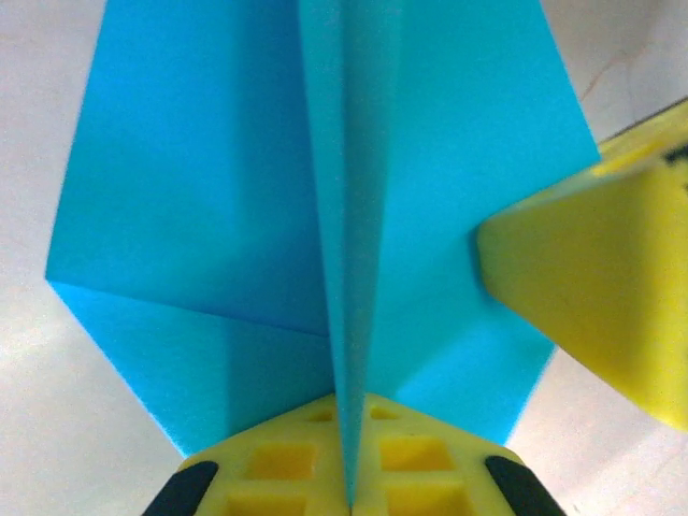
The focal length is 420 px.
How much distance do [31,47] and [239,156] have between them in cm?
3.4

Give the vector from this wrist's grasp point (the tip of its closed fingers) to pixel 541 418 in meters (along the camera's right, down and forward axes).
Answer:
(0.056, 0.012, 0.028)

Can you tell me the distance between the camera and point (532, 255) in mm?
66

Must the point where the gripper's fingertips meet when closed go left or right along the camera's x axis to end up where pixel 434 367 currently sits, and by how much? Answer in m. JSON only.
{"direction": "right", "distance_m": 0.018}

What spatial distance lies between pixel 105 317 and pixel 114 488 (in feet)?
0.116

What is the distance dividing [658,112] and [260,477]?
13.1 centimetres

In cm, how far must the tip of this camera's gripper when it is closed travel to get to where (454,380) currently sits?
2.4

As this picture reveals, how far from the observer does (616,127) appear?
4.29 inches

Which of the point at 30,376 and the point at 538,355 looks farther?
the point at 538,355

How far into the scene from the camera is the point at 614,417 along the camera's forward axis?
0.440 ft

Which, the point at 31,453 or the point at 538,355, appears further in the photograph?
the point at 538,355

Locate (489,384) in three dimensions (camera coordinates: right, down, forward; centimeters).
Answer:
(3.3, 2.9, 9.7)

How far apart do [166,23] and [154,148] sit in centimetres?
2.1

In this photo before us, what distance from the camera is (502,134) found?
0.084 meters

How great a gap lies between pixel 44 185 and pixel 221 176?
0.028 metres

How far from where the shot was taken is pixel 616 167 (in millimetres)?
58

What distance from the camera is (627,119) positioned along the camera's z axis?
110 millimetres

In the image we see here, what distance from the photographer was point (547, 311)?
6.5 centimetres

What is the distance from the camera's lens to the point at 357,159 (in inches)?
3.17

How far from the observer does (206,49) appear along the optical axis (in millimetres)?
71

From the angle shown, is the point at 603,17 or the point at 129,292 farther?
the point at 603,17

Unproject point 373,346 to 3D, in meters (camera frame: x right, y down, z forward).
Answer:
(0.006, 0.019, 0.088)

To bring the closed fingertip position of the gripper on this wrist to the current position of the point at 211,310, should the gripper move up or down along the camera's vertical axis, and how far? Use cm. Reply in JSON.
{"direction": "up", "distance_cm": 2.5}

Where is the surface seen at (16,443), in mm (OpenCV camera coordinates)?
(-59, 33, 75)

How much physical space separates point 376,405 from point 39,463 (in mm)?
63
